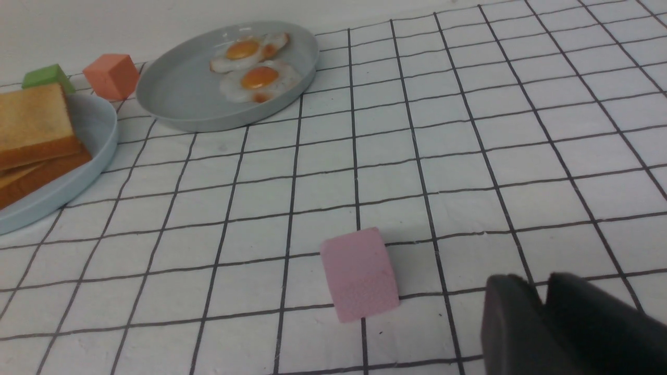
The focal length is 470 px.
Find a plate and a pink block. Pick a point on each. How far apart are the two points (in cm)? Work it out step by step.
Plate: pixel (179, 95), depth ≈ 49.0 cm
Pink block: pixel (355, 258), depth ≈ 25.2 cm
Gap in the image plane ≈ 22.3 cm
Depth gap = 49.0 - 25.2 = 23.8 cm
Distance = √(gap in the image plane² + depth gap²) = √(22.3² + 23.8²) = 32.6 cm
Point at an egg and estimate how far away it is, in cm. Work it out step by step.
Position in the image: (253, 48)
Edges: (209, 68), (287, 34)
Apparent size = √((287 - 209)² + (68 - 34)²) = 85 px
Real size ≈ 9.3 cm
Depth = focal length × real size / apparent size = 470 × 9.3 / 85 = 51.4 cm
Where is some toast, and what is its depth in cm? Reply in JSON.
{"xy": [38, 137], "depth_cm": 39.6}
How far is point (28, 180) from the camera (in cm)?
40.2
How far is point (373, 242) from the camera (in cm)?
25.8
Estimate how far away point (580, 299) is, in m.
0.09
